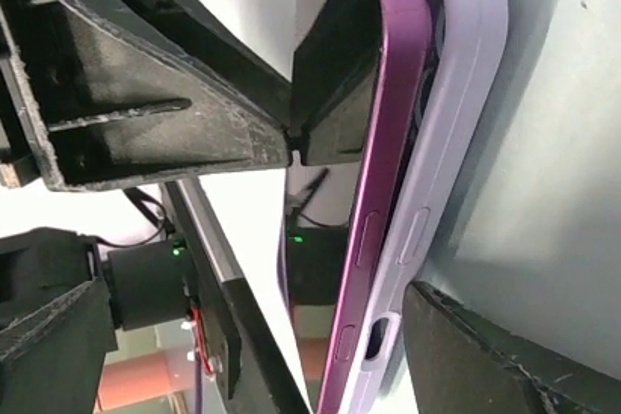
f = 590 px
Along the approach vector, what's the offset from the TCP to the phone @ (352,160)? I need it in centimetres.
1.0 centimetres

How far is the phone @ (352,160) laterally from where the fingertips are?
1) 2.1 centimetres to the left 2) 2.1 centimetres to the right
2)

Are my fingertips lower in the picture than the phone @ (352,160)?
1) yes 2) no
1)

